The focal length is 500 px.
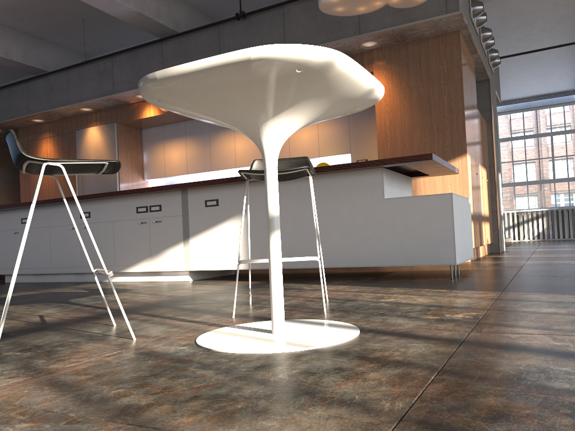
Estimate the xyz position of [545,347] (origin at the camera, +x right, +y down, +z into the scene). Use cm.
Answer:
(72, 36, 150)

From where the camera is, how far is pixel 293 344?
1.69 metres

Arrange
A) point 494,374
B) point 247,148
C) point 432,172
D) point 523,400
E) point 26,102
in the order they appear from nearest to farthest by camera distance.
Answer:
point 523,400
point 494,374
point 432,172
point 247,148
point 26,102

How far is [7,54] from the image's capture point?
25.9 feet

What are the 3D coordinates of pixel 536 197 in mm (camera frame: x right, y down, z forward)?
(6363, -813, 13887)

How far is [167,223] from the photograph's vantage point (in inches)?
198

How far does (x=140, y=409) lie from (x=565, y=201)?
14524 millimetres

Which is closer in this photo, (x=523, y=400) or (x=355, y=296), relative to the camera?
(x=523, y=400)

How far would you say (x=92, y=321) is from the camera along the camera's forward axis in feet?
8.27

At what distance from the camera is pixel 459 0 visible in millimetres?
5333

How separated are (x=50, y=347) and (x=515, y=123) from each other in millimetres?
14433

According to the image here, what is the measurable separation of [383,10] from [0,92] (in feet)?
23.2

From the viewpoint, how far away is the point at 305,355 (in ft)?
5.08

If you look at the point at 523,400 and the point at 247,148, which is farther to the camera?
the point at 247,148

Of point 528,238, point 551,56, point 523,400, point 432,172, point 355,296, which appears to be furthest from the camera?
point 528,238

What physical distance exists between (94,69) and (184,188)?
4.25 m

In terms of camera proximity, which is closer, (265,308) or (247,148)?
(265,308)

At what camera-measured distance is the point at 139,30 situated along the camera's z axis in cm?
827

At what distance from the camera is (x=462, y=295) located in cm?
281

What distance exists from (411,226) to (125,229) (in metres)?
3.08

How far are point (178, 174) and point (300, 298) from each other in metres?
5.91

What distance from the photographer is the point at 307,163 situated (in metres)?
2.77

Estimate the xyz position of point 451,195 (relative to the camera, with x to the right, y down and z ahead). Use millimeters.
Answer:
(1090, -235, 3790)
